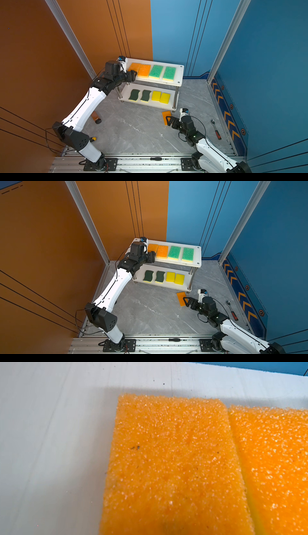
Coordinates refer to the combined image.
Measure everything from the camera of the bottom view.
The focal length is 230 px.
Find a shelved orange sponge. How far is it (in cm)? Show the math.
Position in the image: (171, 475)
Opposite edges: (100, 525), (250, 514)
Apparent size = √((250 - 100)² + (525 - 514)²) = 150 px
True size ≈ 6.5 cm
Distance from the camera = focal length × true size / apparent size = 230 × 6.5 / 150 = 10.0 cm
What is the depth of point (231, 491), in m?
0.109
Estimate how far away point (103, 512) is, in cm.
9.5
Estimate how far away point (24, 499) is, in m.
0.114
